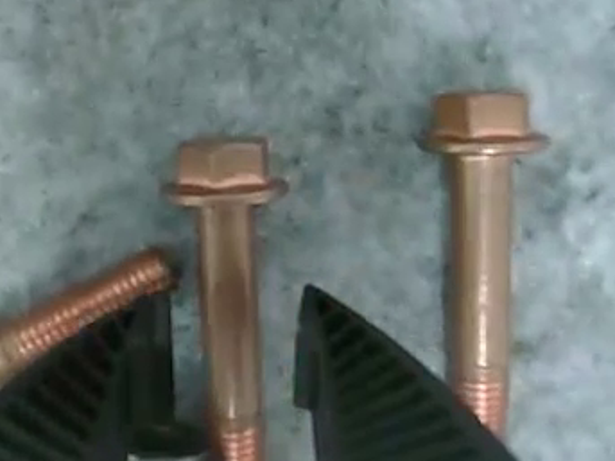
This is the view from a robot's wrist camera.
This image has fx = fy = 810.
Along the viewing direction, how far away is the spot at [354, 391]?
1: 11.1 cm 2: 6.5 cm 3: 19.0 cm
1
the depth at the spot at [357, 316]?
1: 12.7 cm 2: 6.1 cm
1
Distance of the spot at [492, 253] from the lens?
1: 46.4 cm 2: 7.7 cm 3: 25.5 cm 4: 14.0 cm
4
